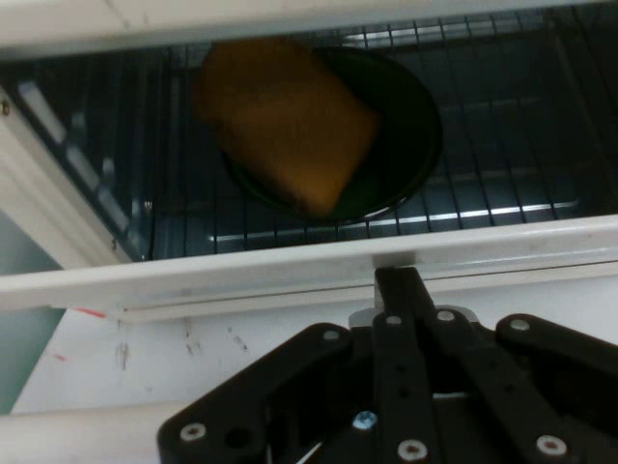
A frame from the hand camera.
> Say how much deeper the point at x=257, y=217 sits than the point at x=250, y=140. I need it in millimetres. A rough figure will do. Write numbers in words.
Eighty-three millimetres.
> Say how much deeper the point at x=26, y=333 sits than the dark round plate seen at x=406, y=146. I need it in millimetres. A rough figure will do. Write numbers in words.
Seventy-four millimetres.
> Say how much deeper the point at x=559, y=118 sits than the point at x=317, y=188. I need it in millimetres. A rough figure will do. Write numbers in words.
Eighty-one millimetres.
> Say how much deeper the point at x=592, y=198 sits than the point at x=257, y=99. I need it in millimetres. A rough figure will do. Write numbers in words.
Sixty-five millimetres.
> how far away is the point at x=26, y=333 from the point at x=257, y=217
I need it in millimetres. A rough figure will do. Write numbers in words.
Two hundred seven millimetres.
